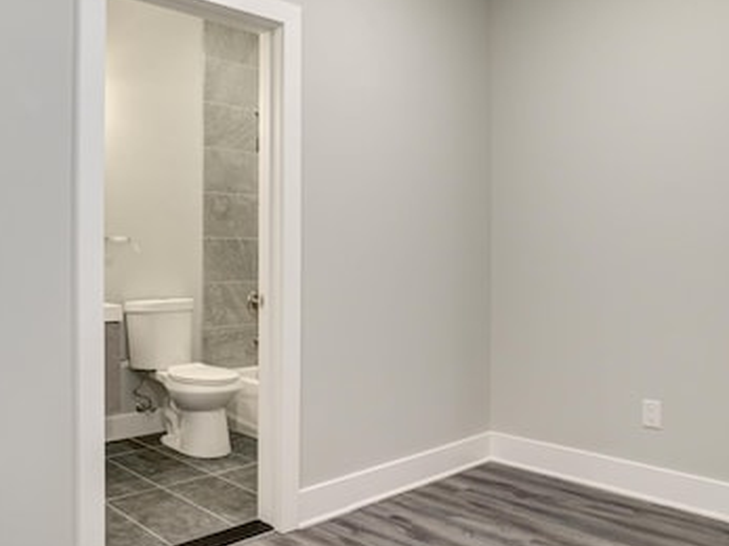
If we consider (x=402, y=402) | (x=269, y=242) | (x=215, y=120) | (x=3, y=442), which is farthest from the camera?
(x=215, y=120)

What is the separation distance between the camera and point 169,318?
3.98m

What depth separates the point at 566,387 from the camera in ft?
11.8

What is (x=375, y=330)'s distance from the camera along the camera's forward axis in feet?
10.3

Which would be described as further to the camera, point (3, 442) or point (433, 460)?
point (433, 460)

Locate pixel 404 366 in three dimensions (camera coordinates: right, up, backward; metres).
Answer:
(0.17, -0.44, -3.30)

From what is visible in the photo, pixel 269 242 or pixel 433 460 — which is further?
pixel 433 460

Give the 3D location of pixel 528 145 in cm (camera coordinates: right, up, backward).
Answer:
(83, 66, -370)

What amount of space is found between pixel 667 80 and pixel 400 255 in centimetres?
139

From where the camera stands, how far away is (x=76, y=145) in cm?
203

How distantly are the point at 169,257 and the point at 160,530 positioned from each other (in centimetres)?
196

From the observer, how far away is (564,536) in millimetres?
2853

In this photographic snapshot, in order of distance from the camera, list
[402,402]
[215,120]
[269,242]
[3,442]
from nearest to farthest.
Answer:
[3,442], [269,242], [402,402], [215,120]

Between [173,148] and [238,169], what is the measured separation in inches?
17.3

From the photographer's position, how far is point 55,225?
199 centimetres

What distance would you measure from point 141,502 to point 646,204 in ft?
8.59

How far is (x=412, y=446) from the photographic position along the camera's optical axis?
11.0 feet

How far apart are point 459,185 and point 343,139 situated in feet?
2.89

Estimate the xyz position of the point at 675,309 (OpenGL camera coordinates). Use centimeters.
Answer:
(134, -16, -326)

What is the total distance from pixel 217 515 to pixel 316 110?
68.7 inches

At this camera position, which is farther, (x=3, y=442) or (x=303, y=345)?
(x=303, y=345)

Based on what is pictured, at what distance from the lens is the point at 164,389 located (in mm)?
4056

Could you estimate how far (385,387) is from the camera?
10.5 feet
